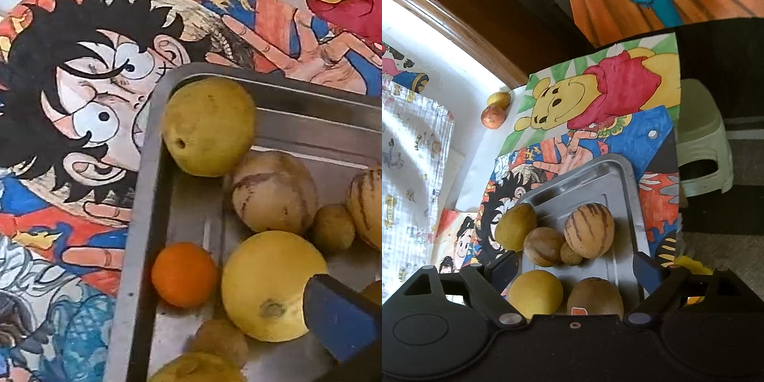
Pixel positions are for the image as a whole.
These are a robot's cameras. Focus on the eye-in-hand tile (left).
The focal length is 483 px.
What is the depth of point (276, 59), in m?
0.34
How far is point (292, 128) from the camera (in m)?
0.32
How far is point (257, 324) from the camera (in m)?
0.20
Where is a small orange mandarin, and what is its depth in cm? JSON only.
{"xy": [184, 275], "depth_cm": 23.3}
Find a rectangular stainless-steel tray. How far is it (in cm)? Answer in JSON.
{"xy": [283, 108], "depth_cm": 32.0}
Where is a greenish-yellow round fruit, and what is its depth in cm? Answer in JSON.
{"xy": [209, 127], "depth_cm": 25.2}
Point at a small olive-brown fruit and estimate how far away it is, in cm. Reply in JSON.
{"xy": [333, 228], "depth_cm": 25.8}
